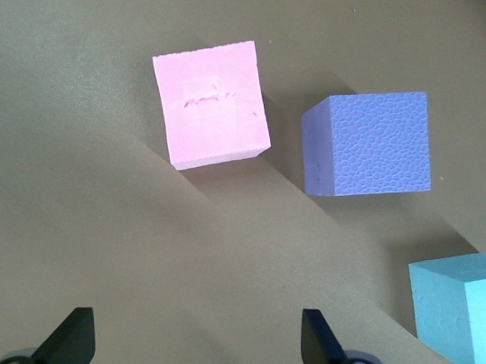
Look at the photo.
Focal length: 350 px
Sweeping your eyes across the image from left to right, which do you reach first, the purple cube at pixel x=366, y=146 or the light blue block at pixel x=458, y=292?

the purple cube

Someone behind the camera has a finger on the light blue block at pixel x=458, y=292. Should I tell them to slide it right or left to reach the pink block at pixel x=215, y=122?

left

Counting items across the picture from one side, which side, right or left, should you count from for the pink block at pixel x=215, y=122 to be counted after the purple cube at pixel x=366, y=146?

right

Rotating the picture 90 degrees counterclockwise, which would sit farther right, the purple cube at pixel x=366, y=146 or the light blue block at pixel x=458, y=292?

the light blue block

